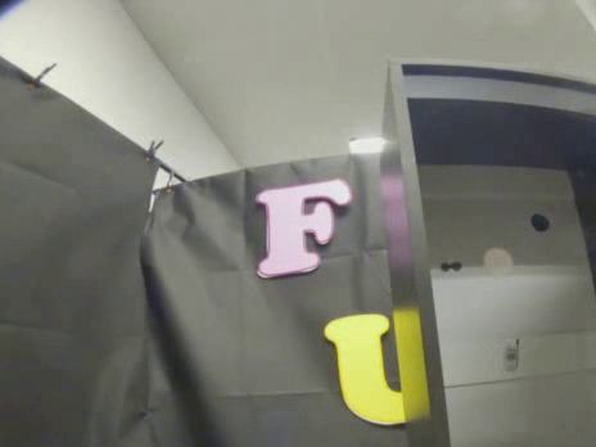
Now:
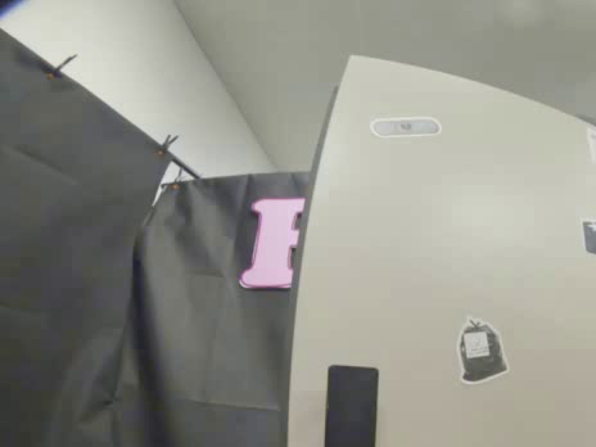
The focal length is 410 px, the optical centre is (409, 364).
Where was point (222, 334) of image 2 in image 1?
[251, 326]
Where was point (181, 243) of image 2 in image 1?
[189, 243]
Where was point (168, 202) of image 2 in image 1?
[165, 206]
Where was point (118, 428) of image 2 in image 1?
[157, 438]
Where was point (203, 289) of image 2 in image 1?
[221, 285]
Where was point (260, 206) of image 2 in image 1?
[264, 197]
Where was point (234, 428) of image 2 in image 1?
[282, 417]
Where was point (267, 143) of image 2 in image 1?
[235, 147]
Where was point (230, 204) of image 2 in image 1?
[231, 200]
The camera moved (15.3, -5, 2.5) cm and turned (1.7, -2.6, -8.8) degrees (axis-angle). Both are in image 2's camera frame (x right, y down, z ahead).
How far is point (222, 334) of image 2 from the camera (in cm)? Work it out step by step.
In image 1: (251, 326)
Lens distortion: too large to triangulate
Estimated depth ≈ 102.6 cm
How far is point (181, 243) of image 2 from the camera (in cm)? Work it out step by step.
In image 1: (189, 243)
Lens distortion: too large to triangulate
Estimated depth ≈ 107.2 cm
